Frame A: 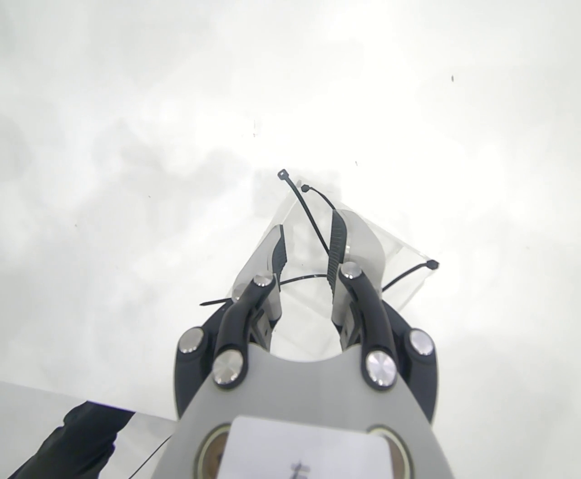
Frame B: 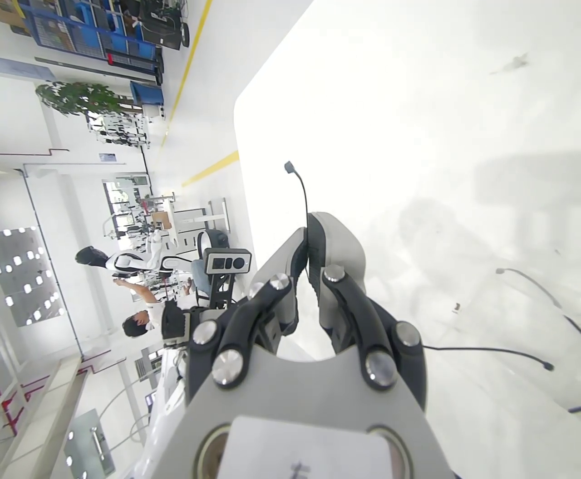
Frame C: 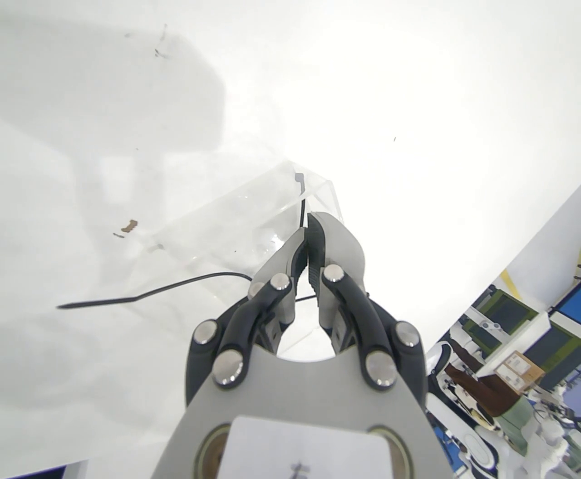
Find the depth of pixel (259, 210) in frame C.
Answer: By my estimate, pixel (259, 210) in frame C is 12.6 centimeters from the camera.
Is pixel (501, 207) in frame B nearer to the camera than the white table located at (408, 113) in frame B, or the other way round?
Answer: From the camera's viewpoint, the closer of the white table located at (408, 113) in frame B and pixel (501, 207) in frame B is pixel (501, 207) in frame B.
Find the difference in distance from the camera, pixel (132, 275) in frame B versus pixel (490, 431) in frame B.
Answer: The camera's distance to pixel (132, 275) in frame B is greater than its distance to pixel (490, 431) in frame B by 224.7 centimeters.
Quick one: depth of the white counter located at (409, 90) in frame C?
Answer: The range from the camera to the white counter located at (409, 90) in frame C is 13.1 centimeters.
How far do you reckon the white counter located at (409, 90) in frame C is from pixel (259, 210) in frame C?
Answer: As the crow flies, the white counter located at (409, 90) in frame C to pixel (259, 210) in frame C is 12.4 centimeters.
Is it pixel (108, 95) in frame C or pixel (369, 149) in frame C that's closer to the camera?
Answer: Weighing pixel (108, 95) in frame C against pixel (369, 149) in frame C for camera distance, the nearer is pixel (108, 95) in frame C.
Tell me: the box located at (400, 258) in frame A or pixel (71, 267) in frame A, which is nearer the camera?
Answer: Of the two, the box located at (400, 258) in frame A and pixel (71, 267) in frame A, the one nearest the camera is the box located at (400, 258) in frame A.
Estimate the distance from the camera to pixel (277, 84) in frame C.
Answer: Measured from the camera, pixel (277, 84) in frame C is 10.0 centimeters away.
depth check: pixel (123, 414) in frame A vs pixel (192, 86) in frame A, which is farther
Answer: In terms of distance to the camera, between pixel (123, 414) in frame A and pixel (192, 86) in frame A the larger belongs to pixel (123, 414) in frame A.
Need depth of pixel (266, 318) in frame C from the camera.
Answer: From the lens, pixel (266, 318) in frame C is about 7.4 centimeters away.
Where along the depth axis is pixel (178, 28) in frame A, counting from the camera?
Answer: The z-distance from the camera to pixel (178, 28) in frame A is 14.5 centimeters.
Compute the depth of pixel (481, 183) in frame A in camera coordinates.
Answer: The depth of pixel (481, 183) in frame A is 14.2 centimeters.
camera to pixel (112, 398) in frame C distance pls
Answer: By my estimate, pixel (112, 398) in frame C is 14.3 centimeters from the camera.
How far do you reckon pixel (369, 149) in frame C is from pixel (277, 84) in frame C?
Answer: Going straight from pixel (369, 149) in frame C to pixel (277, 84) in frame C covers 7.2 centimeters.
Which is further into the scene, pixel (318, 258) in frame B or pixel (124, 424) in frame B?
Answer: When pixel (318, 258) in frame B and pixel (124, 424) in frame B are compared by camera distance, the farther is pixel (124, 424) in frame B.
